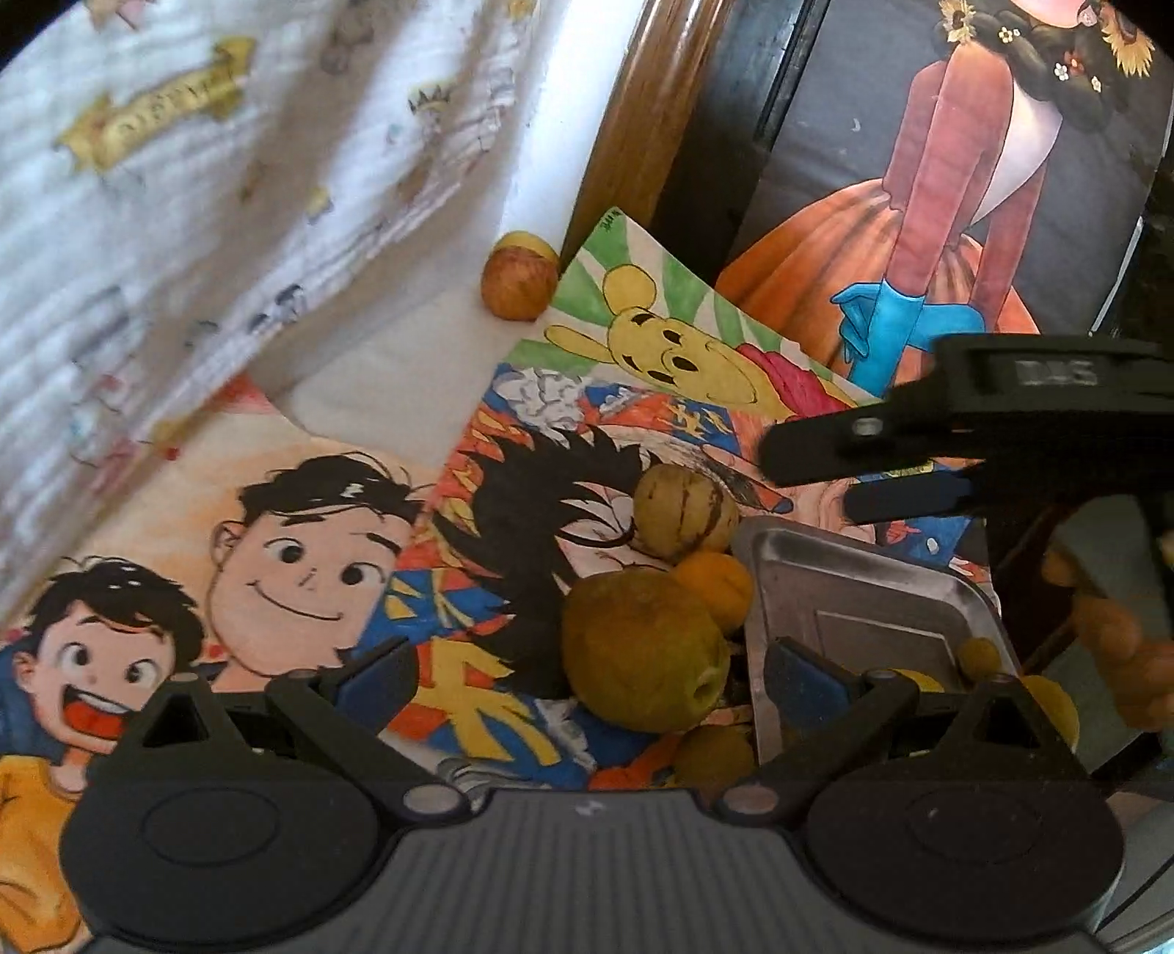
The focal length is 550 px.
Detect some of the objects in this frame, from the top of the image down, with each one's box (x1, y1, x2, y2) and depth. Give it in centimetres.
1. yellow fruit: [492, 230, 558, 266]; 44.7 cm
2. yellow fruit: [481, 246, 559, 321]; 39.8 cm
3. yellow fruit: [633, 464, 740, 563]; 23.6 cm
4. metal tray: [733, 517, 1019, 761]; 27.5 cm
5. yellow fruit: [671, 550, 754, 636]; 21.9 cm
6. yellow fruit: [561, 568, 729, 734]; 15.6 cm
7. yellow fruit: [957, 638, 1004, 684]; 24.1 cm
8. yellow fruit: [672, 725, 756, 801]; 16.2 cm

